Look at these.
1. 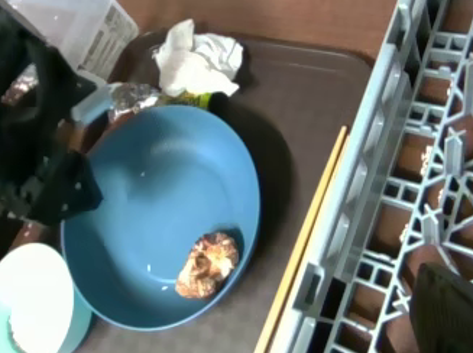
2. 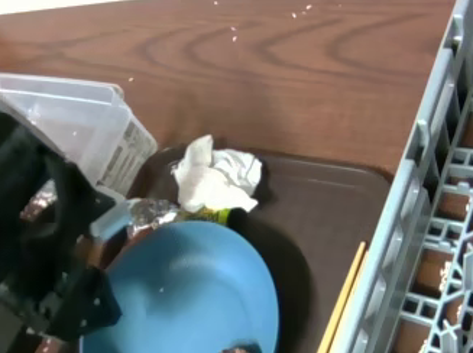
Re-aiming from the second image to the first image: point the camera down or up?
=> Down.
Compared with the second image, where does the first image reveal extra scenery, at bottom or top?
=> Bottom.
